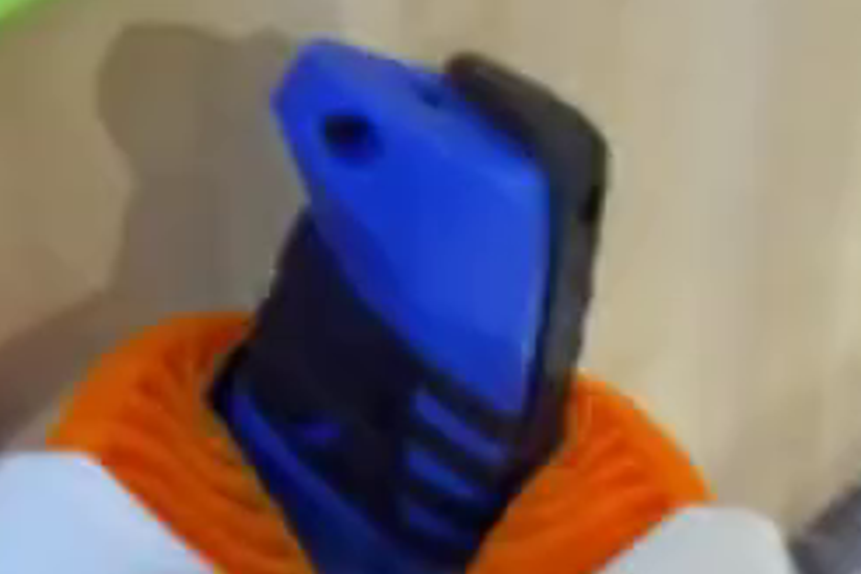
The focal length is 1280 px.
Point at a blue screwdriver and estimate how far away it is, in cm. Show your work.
Location: (407, 285)
Edge pixels: (229, 360), (561, 429)
Size in pixels = √((561 - 229)² + (429 - 360)²) = 339 px
True size ≈ 4.7 cm
Distance from the camera = focal length · true size / size in pixels = 1280 · 4.7 / 339 = 17.7 cm
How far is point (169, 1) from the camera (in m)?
0.197
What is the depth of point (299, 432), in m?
0.176
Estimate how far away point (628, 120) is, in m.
0.292
